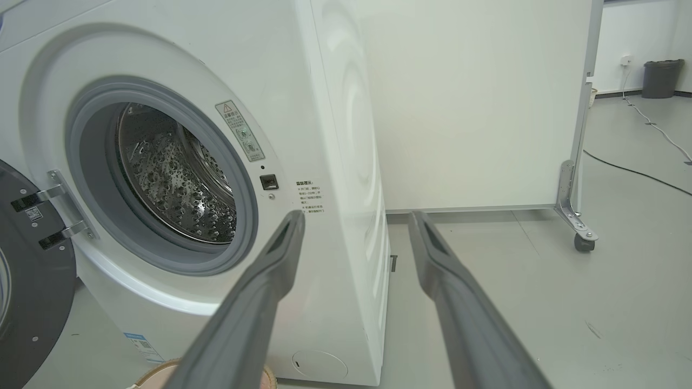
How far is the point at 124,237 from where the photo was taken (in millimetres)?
472

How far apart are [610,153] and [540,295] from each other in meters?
1.28

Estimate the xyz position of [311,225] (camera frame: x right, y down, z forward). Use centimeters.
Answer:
(-3.9, 1.5, 35.0)

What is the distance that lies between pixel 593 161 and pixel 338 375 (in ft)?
5.21

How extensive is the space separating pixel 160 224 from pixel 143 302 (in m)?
0.16

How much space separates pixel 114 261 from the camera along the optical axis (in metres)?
0.50

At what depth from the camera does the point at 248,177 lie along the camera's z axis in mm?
362

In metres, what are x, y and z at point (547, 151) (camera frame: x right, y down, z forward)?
(0.639, -0.195, 0.798)

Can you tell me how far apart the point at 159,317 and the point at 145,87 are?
1.431 feet

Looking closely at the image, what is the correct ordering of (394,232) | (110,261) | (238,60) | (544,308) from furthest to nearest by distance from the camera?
(394,232) → (544,308) → (110,261) → (238,60)

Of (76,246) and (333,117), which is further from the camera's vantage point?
(76,246)

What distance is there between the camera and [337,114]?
346 millimetres

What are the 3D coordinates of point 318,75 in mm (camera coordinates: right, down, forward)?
(-25, -155, 295)

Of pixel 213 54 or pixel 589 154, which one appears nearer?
pixel 213 54

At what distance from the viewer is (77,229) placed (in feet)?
1.51

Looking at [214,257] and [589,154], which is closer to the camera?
[214,257]

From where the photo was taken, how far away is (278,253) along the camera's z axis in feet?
0.29

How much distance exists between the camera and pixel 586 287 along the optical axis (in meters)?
0.66

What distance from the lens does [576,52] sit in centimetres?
65.8

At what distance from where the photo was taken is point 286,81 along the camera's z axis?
284mm

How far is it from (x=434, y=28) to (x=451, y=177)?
1.456ft

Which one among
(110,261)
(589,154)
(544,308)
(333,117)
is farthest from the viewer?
(589,154)
